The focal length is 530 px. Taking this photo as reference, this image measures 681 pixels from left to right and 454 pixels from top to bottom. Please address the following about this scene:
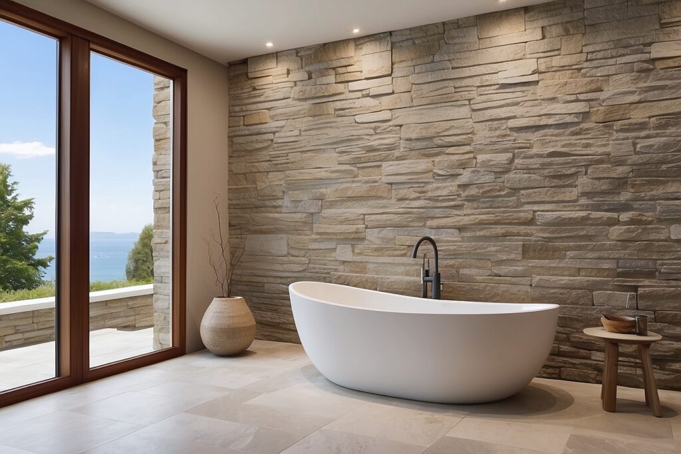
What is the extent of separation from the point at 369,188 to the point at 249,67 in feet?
5.63

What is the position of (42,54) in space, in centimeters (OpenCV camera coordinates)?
(-194, -112, 342)

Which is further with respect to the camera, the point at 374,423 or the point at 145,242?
the point at 145,242

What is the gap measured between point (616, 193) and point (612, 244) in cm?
34

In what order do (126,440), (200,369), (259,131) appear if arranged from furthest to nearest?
(259,131) → (200,369) → (126,440)

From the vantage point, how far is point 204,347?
15.6 ft

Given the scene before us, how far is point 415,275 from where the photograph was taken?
4.19 metres

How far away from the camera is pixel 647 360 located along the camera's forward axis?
2938 millimetres

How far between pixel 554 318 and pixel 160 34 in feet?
12.0

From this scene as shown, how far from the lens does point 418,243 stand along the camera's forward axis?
3.90 m

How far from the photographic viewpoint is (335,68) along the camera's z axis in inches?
179

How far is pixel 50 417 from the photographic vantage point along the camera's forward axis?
9.50ft

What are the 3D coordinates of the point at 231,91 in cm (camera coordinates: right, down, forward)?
(-105, -131, 506)

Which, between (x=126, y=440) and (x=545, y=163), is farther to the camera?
(x=545, y=163)

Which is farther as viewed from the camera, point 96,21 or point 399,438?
point 96,21

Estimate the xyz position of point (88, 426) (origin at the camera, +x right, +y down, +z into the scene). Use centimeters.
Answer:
(-132, 104, 275)

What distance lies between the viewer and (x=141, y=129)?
13.6 feet

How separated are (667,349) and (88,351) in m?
3.84

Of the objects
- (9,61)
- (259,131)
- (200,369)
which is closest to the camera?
(9,61)

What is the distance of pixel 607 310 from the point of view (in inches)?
139

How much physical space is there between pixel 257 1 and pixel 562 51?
2171 mm

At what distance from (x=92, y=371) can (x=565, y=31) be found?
4.08 meters

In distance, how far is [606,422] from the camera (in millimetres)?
2807
